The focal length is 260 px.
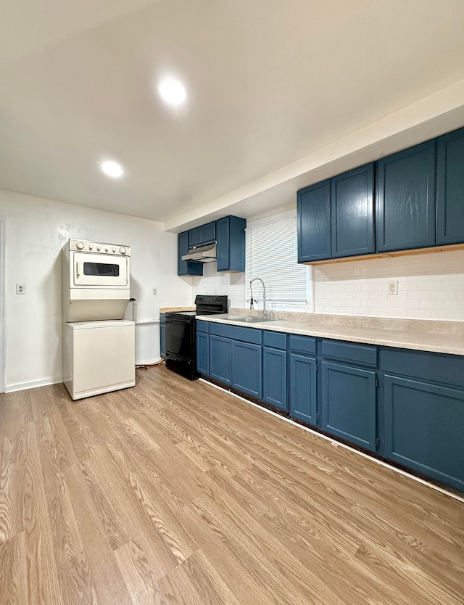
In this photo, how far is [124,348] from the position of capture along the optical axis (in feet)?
11.0

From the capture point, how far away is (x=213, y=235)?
4012 millimetres

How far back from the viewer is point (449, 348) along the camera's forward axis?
1.55 meters

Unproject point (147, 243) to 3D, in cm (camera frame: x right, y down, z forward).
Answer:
(-144, -101, 448)

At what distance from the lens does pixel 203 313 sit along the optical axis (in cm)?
439

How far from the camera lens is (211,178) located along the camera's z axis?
9.60 ft

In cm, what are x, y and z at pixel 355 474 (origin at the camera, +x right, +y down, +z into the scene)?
(83, 116, 177)

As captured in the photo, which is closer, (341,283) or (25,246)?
(341,283)

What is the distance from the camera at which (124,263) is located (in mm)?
3441

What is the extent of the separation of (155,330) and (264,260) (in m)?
2.29

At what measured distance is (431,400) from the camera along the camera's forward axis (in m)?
1.64

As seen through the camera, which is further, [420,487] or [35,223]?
[35,223]

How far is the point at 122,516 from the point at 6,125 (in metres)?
2.80

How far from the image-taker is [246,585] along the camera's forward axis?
1.09 meters

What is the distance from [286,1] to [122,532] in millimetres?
2623

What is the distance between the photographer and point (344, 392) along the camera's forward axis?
2068 millimetres

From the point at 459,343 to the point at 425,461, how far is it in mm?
779

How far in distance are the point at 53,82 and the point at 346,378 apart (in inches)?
110

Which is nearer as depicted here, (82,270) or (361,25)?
(361,25)

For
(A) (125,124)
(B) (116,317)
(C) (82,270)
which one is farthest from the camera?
(B) (116,317)

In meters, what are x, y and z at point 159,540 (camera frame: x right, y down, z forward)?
(-0.36, 1.17, 1.29)

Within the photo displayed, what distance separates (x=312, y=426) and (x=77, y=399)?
8.42 ft

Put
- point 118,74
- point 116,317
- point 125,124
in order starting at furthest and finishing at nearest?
1. point 116,317
2. point 125,124
3. point 118,74
